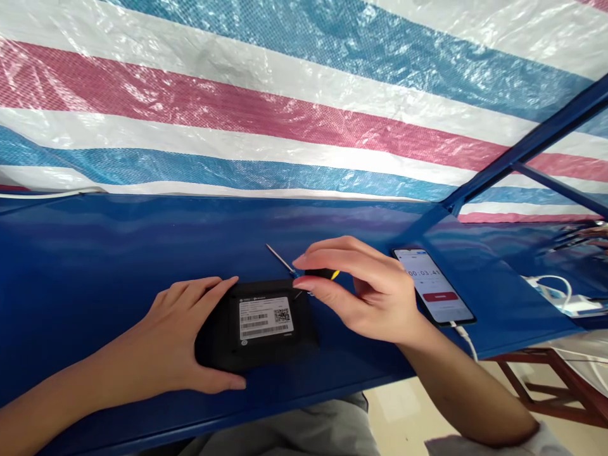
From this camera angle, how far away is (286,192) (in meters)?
0.45

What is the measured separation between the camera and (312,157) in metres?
0.40

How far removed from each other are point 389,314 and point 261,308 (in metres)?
0.15

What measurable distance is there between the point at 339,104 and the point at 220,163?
235mm

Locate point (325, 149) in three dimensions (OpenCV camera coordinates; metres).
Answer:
(0.042, -0.201, 0.390)

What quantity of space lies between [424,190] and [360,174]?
19.4cm

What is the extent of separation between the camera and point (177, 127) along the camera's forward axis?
0.961 feet

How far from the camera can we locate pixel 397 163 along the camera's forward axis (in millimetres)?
446

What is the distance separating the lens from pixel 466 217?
0.69m

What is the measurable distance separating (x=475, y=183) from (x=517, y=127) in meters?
0.15

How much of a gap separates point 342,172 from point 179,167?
319 mm

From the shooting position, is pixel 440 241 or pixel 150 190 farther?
pixel 440 241

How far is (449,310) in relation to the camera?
0.29 m

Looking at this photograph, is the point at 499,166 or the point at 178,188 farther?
the point at 499,166

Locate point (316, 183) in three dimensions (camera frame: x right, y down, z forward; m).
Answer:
(0.029, -0.134, 0.457)

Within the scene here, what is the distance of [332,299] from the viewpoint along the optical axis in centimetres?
13.7

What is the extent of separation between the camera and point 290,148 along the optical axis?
0.37 meters

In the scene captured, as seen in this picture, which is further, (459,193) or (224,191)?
(459,193)

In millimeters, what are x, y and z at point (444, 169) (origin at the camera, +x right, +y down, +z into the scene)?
(322, -175, 456)

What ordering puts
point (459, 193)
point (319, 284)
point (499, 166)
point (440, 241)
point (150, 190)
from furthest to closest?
point (440, 241)
point (459, 193)
point (499, 166)
point (150, 190)
point (319, 284)

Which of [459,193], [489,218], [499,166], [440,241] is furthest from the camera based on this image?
[489,218]

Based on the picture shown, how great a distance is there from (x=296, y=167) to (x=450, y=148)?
1.057 ft

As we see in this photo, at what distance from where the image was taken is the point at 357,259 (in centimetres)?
12.2
